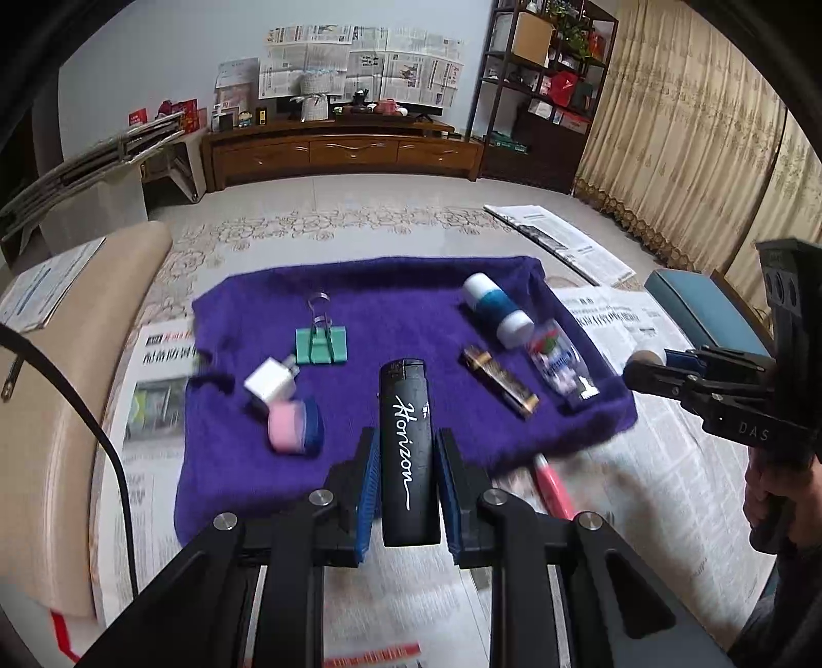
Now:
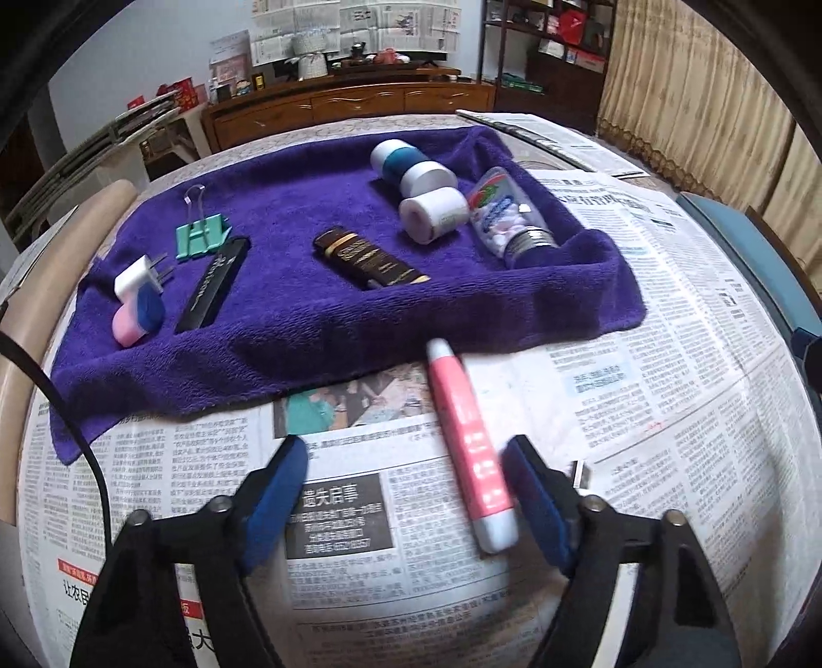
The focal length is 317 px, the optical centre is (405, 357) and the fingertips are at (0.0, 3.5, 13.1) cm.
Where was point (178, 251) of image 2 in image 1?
[297, 353]
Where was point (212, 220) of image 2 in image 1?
[338, 332]
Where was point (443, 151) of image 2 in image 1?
[502, 277]
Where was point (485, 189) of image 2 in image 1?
[546, 339]
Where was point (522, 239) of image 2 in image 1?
[577, 388]
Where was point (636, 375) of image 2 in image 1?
[632, 459]
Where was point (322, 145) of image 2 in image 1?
[414, 262]
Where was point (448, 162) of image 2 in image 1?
[508, 289]
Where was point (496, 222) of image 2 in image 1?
[559, 372]
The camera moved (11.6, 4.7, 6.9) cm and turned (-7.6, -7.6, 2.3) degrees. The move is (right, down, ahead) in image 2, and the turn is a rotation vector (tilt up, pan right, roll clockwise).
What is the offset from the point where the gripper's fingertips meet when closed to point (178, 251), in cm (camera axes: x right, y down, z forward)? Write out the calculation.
In image 1: (297, 353)
Lens distortion: too large to triangulate
Depth by eye ≈ 18.3 cm
Right of the camera ≈ -17.2 cm
Down from the camera ≈ -8.0 cm
Offset = (right, down, depth) - fingertips = (-17.2, -8.0, 18.3) - (0.0, 3.5, 13.1) = (-17.2, -11.5, 5.2) cm
Is that point where the fingertips would close? no
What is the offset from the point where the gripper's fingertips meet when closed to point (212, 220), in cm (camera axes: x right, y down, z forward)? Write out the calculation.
In image 1: (338, 332)
Lens distortion: too large to triangulate
Depth by eye ≈ 18.0 cm
Right of the camera ≈ -13.8 cm
Down from the camera ≈ -9.8 cm
Offset = (right, down, depth) - fingertips = (-13.8, -9.8, 18.0) - (0.0, 3.5, 13.1) = (-13.8, -13.3, 4.9) cm
Is that point where the fingertips would close? no
